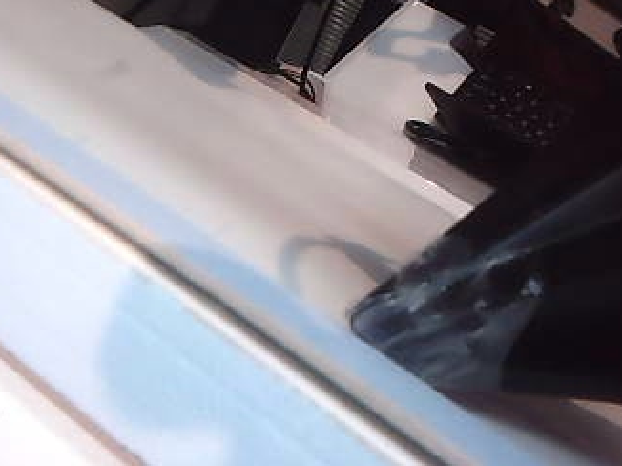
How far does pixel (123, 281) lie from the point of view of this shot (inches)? approximately 4.1 in
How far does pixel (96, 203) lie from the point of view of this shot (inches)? approximately 4.2 in
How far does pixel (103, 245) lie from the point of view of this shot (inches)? approximately 4.1 in
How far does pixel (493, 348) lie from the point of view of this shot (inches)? approximately 3.8 in
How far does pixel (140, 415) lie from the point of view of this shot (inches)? approximately 4.1 in
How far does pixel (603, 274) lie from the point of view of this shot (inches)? approximately 3.5 in
